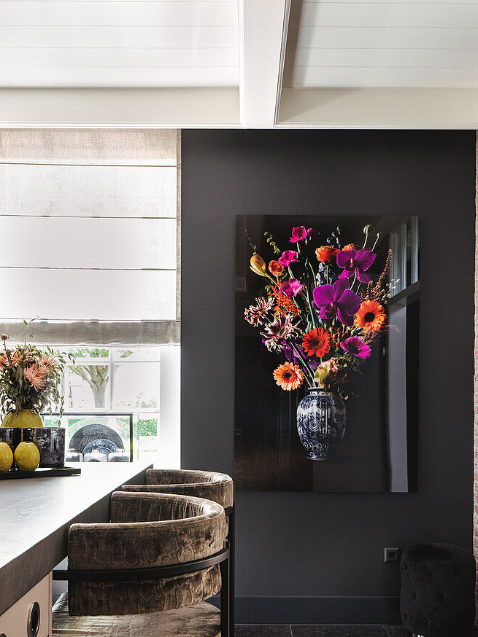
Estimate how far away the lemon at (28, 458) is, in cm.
215.2
